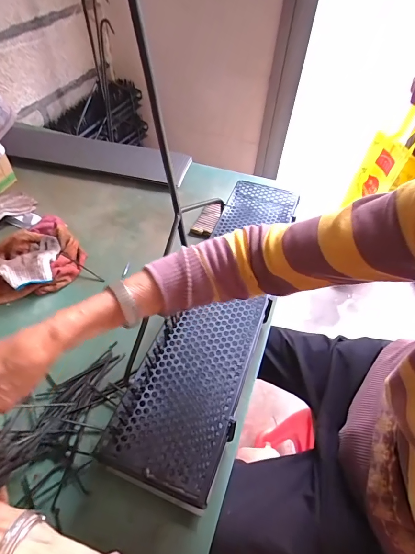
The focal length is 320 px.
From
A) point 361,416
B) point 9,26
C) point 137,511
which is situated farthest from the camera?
point 9,26

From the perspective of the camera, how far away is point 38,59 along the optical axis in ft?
4.139

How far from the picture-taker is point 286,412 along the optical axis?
1110 mm

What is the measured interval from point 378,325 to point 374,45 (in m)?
0.932

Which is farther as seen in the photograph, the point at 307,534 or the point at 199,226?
the point at 199,226

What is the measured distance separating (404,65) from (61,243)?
1.112m

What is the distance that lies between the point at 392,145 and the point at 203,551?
45.61 inches

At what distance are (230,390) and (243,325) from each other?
0.105 meters

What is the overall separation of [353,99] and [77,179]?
0.921m

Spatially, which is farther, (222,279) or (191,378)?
(191,378)

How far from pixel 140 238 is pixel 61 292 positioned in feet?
0.699

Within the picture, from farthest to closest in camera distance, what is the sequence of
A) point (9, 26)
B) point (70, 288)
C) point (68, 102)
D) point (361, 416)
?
point (68, 102), point (9, 26), point (70, 288), point (361, 416)

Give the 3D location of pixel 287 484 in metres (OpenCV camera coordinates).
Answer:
(0.124, 0.320, 0.507)

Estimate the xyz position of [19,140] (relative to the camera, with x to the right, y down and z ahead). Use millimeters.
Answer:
(-617, -448, 1027)

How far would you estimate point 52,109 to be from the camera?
1375mm

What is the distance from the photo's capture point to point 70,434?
0.475 meters

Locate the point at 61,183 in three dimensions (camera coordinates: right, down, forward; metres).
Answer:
(-0.416, -0.267, 0.900)

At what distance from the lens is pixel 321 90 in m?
0.997

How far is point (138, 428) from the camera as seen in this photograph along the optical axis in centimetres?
41.3

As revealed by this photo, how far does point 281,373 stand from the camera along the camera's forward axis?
655 mm

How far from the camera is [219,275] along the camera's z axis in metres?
0.371

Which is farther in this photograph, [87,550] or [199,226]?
[199,226]

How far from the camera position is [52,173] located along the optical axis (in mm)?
912
